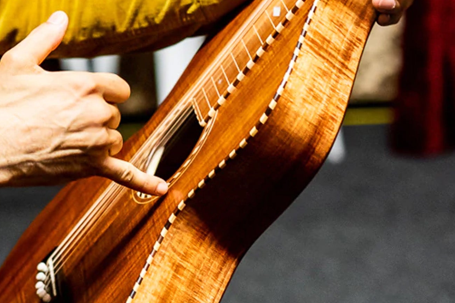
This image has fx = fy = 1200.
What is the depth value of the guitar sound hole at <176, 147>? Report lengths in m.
Somewhere near 1.321 m.

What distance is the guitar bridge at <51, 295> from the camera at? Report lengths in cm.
Roughly 128.4 cm.

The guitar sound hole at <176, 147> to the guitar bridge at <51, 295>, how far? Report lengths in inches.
Close to 8.3 in.

